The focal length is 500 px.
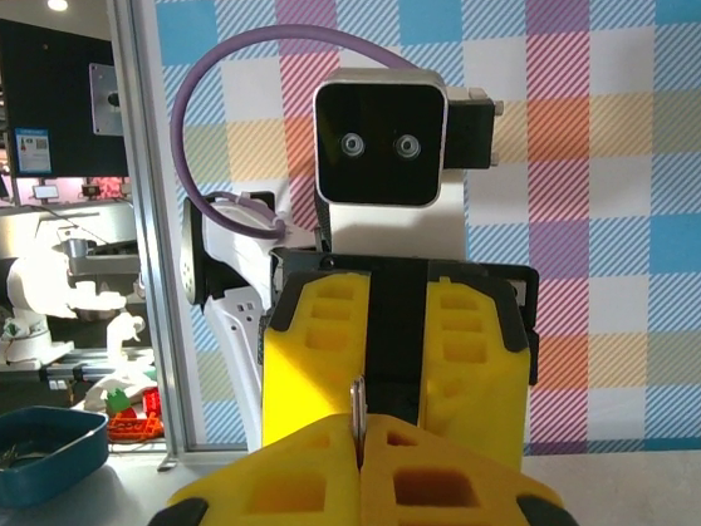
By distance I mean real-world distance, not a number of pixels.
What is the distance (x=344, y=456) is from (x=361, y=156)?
113mm

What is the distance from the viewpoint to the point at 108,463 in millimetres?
776

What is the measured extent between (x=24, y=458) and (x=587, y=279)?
94.1 cm

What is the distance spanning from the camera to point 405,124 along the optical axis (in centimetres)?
16.0

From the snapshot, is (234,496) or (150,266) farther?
(150,266)

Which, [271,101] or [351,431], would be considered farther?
[271,101]

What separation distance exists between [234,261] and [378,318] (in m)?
0.290

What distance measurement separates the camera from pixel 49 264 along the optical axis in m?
0.964

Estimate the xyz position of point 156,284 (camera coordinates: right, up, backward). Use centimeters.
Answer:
(-29.8, -3.3, -75.9)

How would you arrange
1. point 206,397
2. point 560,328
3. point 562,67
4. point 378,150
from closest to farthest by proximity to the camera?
point 378,150
point 562,67
point 560,328
point 206,397

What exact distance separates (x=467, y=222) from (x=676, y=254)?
309mm

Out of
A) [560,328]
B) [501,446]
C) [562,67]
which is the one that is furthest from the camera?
[560,328]

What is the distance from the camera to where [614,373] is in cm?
75.2

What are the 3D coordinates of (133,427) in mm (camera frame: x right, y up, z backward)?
(-384, -292, -874)

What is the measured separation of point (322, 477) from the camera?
0.232 feet

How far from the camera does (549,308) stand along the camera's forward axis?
2.431 ft

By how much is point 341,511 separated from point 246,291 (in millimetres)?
467

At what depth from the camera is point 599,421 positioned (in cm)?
76.7

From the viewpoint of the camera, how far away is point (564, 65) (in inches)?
26.72

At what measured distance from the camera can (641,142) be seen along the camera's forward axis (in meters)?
0.692

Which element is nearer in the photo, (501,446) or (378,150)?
(501,446)

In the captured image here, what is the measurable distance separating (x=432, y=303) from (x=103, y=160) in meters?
0.878

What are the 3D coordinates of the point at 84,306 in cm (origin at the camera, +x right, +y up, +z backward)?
(-64.0, -10.6, -118.4)
